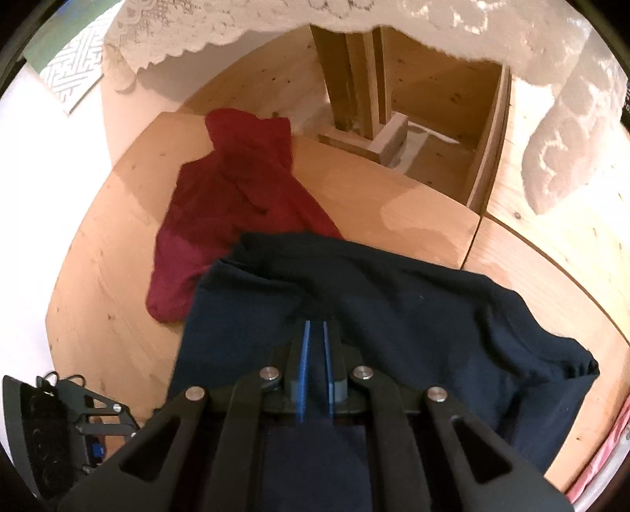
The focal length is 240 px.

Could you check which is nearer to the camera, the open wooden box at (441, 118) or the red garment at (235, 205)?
The red garment is closer to the camera.
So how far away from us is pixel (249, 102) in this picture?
Its depth is about 647 mm.
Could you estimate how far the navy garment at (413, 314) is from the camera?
166 mm, roughly.
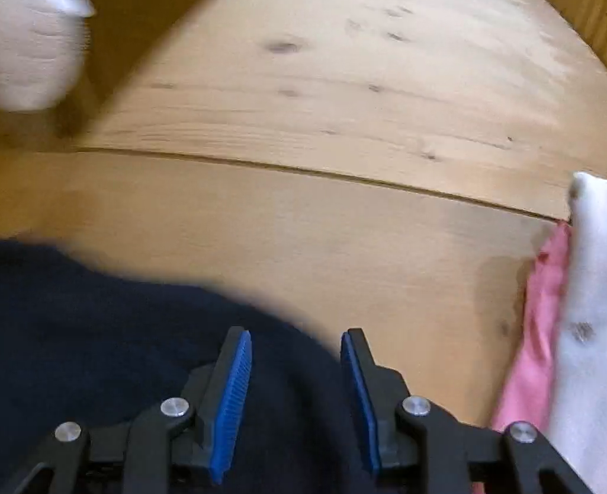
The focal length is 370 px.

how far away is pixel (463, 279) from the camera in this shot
Depth: 173 mm.
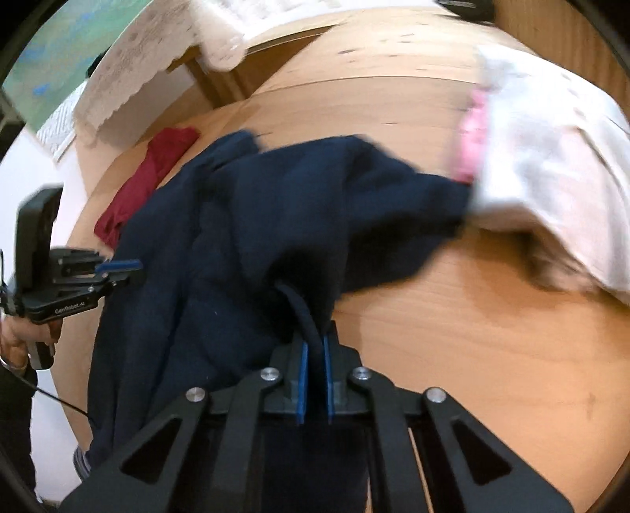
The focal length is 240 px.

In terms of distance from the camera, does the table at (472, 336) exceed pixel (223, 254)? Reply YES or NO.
NO
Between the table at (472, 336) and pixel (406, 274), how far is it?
Best guess: 54 mm.
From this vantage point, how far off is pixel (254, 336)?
Depth: 133 mm.
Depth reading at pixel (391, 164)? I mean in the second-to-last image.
Approximately 212 mm.
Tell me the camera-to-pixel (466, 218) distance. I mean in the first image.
Estimated at 187 mm.
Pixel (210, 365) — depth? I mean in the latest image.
Looks like 130 mm.
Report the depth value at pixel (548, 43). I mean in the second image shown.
Estimated at 361 mm.
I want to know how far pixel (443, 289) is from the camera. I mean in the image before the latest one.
Somewhere near 170 mm.
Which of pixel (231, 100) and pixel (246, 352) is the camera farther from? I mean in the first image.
Pixel (231, 100) is the farther one.
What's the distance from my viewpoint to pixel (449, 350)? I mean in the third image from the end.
Looks like 150 mm.
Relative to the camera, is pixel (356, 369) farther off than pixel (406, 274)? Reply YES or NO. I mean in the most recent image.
NO
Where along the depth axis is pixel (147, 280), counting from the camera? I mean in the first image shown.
Pixel (147, 280) sits about 251 mm away.
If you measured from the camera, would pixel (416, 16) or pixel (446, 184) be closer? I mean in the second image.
Pixel (446, 184) sits closer.
